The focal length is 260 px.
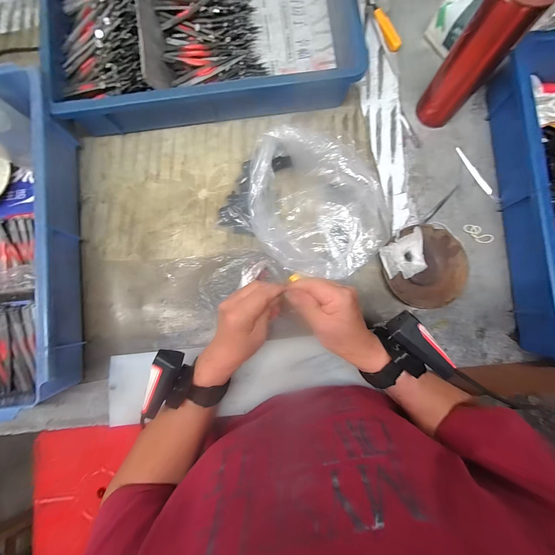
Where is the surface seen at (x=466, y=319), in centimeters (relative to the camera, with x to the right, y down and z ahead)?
(26.9, 6.0, 36.7)

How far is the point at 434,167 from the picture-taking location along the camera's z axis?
39.5 centimetres

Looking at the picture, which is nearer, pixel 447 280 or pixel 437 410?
pixel 437 410

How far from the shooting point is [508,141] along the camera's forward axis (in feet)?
1.180

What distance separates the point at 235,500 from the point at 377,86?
555mm

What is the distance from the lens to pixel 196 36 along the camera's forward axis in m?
0.367

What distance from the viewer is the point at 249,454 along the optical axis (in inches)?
9.55

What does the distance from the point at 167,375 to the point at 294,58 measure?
49.7 centimetres

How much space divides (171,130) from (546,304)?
1.847ft

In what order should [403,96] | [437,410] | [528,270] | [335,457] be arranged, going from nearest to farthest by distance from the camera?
1. [335,457]
2. [437,410]
3. [528,270]
4. [403,96]

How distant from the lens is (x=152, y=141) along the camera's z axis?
41.0 centimetres

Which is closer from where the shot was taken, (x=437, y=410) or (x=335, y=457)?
(x=335, y=457)

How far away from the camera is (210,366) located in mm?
291

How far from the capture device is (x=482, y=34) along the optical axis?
0.288 m

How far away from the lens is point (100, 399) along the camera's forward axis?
362 millimetres

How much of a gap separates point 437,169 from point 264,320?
35.1cm

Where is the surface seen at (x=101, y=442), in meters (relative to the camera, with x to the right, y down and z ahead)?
(-0.370, 0.347, 0.542)

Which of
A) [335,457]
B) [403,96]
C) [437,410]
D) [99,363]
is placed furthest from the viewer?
[403,96]

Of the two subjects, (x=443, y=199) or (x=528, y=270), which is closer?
(x=528, y=270)

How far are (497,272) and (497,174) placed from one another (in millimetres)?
150

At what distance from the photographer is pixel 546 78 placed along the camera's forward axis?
0.393m

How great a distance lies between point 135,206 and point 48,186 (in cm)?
10.2

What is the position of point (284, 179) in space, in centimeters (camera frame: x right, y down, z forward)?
(1.0, -15.2, 40.0)
